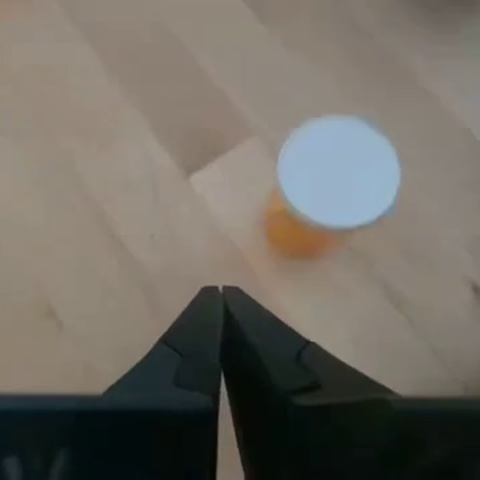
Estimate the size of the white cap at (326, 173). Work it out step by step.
Actual size ≈ 4.5 cm
Edges: (278, 173), (400, 173)
Size in the image = 400 - 278 = 122 px
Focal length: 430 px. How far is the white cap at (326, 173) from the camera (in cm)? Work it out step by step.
Depth = focal length × actual size / size in the image = 430 × 4.5 / 122 = 15.9 cm
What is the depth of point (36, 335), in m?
0.216
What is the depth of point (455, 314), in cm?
20.2
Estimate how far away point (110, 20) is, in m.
0.275
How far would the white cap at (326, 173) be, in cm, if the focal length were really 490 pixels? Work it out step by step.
Depth = focal length × actual size / size in the image = 490 × 4.5 / 122 = 18.1 cm
